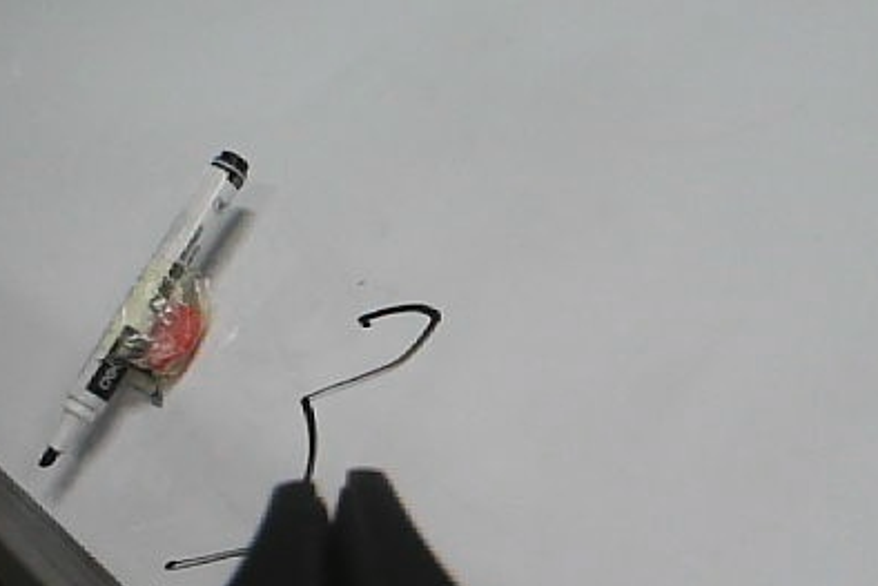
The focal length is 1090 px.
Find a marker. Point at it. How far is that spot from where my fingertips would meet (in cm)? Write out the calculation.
Where the fingertips would meet: at (342, 556), depth ≈ 11.7 cm
Marker: at (181, 248), depth ≈ 41.7 cm
Ahead = object depth − fingertip depth = 41.7 − 11.7 = 30.0 cm
Right of the fingertips ≈ -6.0 cm
Down from the fingertips ≈ -3.6 cm
Total distance = √(ahead² + right² + down²) = √(30.0² + (-6.0)² + (-3.6)²) = 30.8 cm
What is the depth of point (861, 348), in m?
0.286
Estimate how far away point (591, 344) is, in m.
0.329
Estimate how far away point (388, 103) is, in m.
0.443
